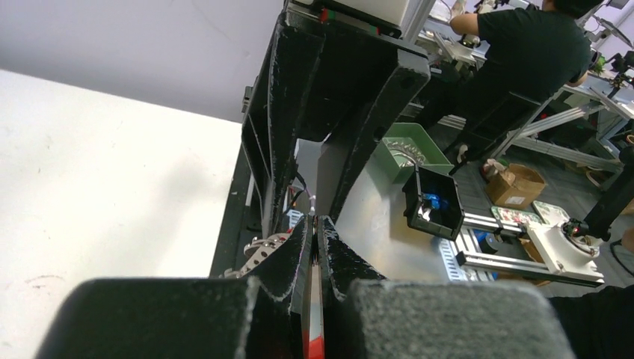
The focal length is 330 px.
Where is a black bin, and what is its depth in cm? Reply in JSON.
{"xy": [428, 182], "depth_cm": 88.1}
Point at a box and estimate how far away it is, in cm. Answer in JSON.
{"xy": [516, 186], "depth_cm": 238.7}
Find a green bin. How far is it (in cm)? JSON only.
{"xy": [406, 134], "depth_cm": 105.6}
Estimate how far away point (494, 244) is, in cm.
83.8
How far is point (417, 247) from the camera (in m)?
0.758
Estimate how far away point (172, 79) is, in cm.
84.3
